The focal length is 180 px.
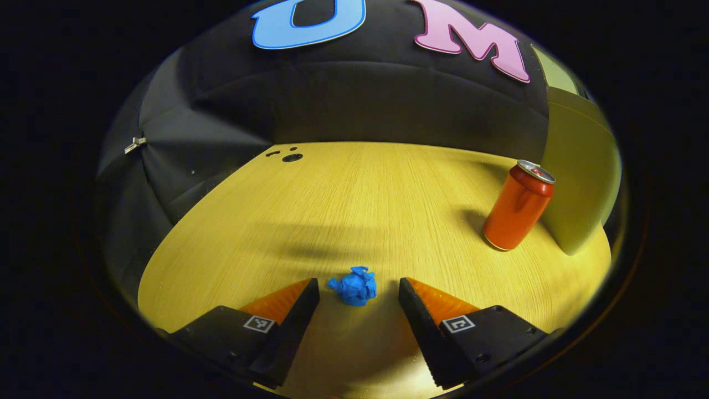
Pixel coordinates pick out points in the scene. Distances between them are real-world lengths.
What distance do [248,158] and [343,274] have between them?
1.737 ft

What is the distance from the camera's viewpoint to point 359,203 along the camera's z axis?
250 mm

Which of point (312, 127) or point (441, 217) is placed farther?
point (312, 127)

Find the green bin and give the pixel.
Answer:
(582, 177)

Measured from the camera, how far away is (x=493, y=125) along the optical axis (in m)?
0.332

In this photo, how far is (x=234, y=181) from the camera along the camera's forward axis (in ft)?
1.075

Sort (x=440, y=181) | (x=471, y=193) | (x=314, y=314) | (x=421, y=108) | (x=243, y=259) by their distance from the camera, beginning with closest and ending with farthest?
(x=314, y=314) < (x=243, y=259) < (x=471, y=193) < (x=440, y=181) < (x=421, y=108)

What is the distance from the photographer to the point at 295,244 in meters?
0.186

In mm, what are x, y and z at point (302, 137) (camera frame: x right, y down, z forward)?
(-157, -227, 470)

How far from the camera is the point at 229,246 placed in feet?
0.576

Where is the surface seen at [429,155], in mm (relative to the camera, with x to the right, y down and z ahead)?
(187, -145, 405)

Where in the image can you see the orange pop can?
(517, 206)

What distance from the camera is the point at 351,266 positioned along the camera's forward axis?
0.164 m

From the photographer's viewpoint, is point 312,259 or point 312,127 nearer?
point 312,259

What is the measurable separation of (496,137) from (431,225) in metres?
0.422

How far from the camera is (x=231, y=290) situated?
127 mm

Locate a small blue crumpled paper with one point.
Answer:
(353, 286)

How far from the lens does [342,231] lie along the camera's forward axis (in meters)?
0.205

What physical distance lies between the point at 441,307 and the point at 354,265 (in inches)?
3.78

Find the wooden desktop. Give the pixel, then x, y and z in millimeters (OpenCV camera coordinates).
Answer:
[355, 205], at (-1, -1, 246)

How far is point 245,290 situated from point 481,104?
606 mm
